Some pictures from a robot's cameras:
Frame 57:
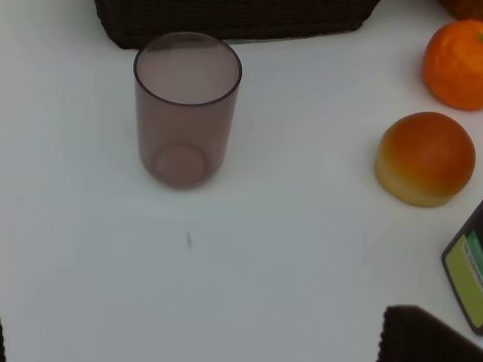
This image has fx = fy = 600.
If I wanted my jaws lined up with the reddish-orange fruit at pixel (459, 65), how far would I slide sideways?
Right: 21.9 cm
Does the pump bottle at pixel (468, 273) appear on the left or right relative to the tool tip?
Right
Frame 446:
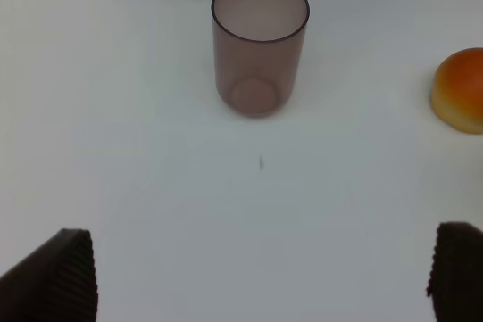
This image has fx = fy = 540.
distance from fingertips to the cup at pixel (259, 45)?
24.0 cm
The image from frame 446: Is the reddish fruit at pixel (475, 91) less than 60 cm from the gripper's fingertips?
Yes
